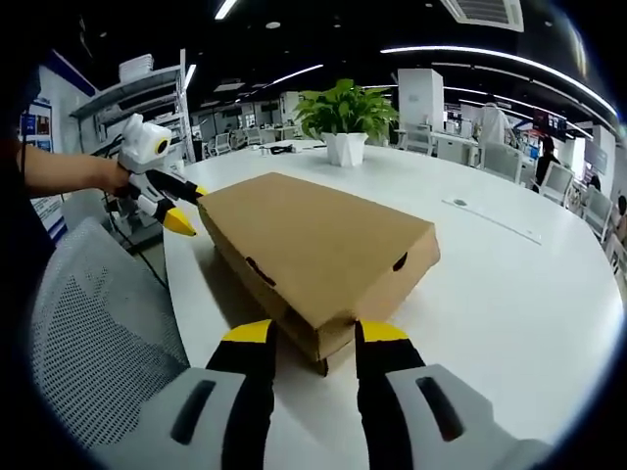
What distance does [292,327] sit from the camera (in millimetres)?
118

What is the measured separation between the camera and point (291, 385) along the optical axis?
0.474 ft

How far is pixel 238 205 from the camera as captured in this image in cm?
23.8

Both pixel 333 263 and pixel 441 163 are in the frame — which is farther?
pixel 441 163

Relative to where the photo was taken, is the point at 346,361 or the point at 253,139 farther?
the point at 253,139

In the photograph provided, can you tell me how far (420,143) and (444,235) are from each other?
3.179 meters

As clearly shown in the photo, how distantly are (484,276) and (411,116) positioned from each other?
5902 mm

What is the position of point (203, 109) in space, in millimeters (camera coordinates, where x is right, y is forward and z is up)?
(-3687, 5235, 4081)

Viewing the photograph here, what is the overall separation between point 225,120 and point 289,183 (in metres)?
7.198

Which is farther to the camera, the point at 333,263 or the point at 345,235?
the point at 345,235

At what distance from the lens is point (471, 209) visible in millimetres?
399

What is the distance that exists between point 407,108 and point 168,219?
20.089 ft

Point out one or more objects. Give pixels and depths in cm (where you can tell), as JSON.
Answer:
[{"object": "grey mesh chair", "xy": [108, 323]}, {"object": "box", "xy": [313, 235], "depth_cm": 17.0}, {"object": "white pot", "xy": [345, 147], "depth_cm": 69.6}]

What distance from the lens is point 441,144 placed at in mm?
2477

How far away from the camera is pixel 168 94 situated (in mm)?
1987

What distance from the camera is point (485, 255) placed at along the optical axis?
0.258 m

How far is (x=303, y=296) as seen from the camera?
116mm

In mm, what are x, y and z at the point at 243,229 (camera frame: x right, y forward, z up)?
(-67, 188, 3)
